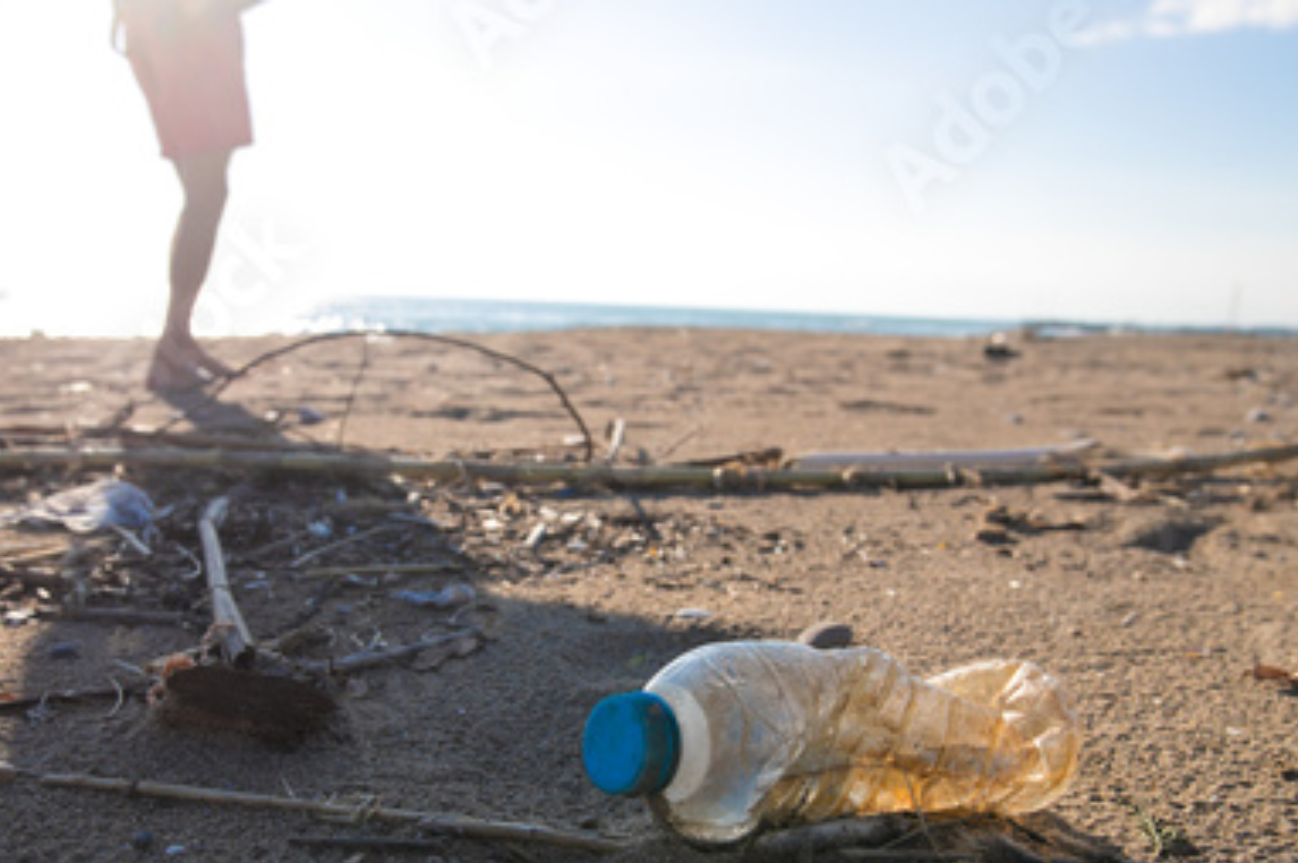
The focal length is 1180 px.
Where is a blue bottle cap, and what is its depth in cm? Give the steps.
Pixel: (630, 745)
Edge pixels: (626, 796), (637, 694)
Size in the image = sqrt((637 - 626)**2 + (796 - 694)**2) = 103 px
Real size ~ 3.4 cm
Distance = focal length * real size / size in the image = 1180 * 3.4 / 103 = 39.0 cm
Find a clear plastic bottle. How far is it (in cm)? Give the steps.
Pixel: (830, 738)
Edge pixels: (586, 742), (1078, 735)
Size in the image = sqrt((1078 - 586)**2 + (742 - 735)**2) = 492 px
Real size ~ 19.4 cm
Distance = focal length * real size / size in the image = 1180 * 19.4 / 492 = 46.5 cm
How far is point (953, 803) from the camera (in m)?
0.477
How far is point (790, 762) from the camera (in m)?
0.451
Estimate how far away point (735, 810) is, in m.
0.437
